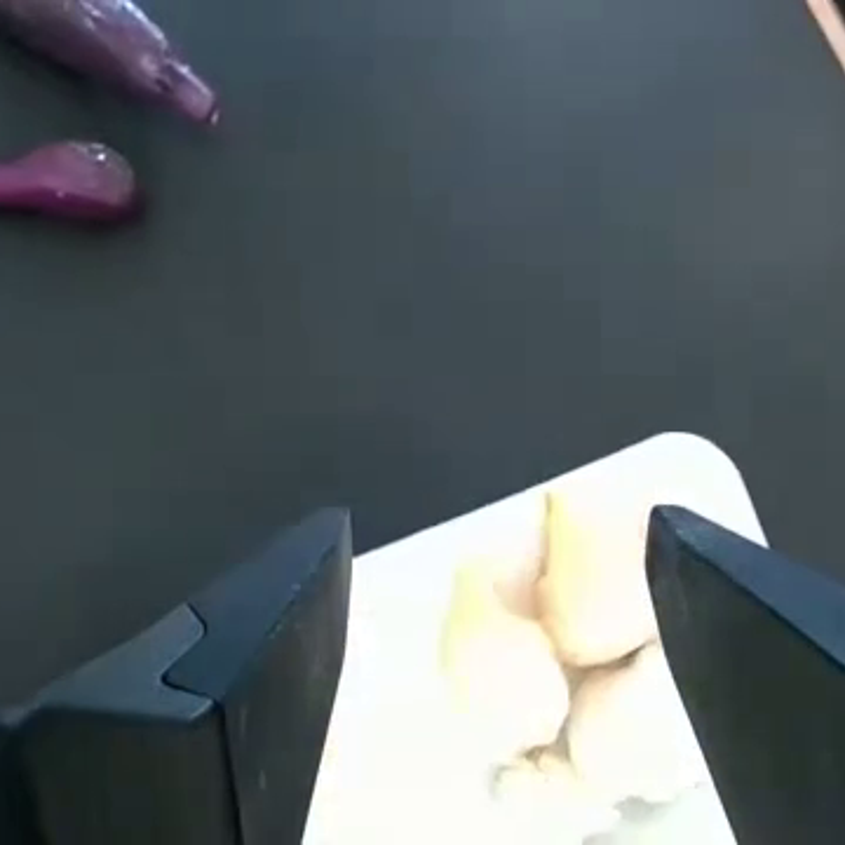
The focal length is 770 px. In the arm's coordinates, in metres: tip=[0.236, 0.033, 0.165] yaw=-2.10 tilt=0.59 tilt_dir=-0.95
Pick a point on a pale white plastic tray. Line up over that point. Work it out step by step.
Pale white plastic tray: at (400, 787)
Spot straight below the gripper: (351, 557)
Offset right in the image ≈ 0.019 m
Offset up in the image ≈ -0.080 m
Image right, in the arm's axes = (cos(yaw), sin(yaw)) = (cos(-2.10), sin(-2.10)) = (-0.505, -0.863)
Image up, in the arm's axes = (-sin(yaw), cos(yaw)) = (0.863, -0.505)
Move = offset right · image right + offset up · image up = 0.019 · (-0.505, -0.863) + (-0.080) · (0.863, -0.505) = (-0.079, 0.024) m
Target = tip + move = (0.236, 0.033) + (-0.079, 0.024) = (0.157, 0.057) m
Length of the move = √((-0.079)² + 0.024²) = 0.083 m
Lined up to begin with (within 0.02 m)? 0.083 ≥ 0.02, so no
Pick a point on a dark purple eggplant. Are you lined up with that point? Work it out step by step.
Dark purple eggplant: at (71, 184)
Spot straight below the gripper: (351, 557)
Offset right in the image ≈ -0.099 m
Offset up in the image ≈ 0.120 m
Image right, in the arm's axes = (cos(yaw), sin(yaw)) = (cos(-2.10), sin(-2.10)) = (-0.505, -0.863)
Image up, in the arm's axes = (-sin(yaw), cos(yaw)) = (0.863, -0.505)
Move = offset right · image right + offset up · image up = -0.099 · (-0.505, -0.863) + 0.120 · (0.863, -0.505) = (0.154, 0.025) m
Target = tip + move = (0.236, 0.033) + (0.154, 0.025) = (0.390, 0.058) m
Length of the move = √(0.154² + 0.025²) = 0.156 m
Lined up (within 0.02 m)? 0.156 ≥ 0.02, so no
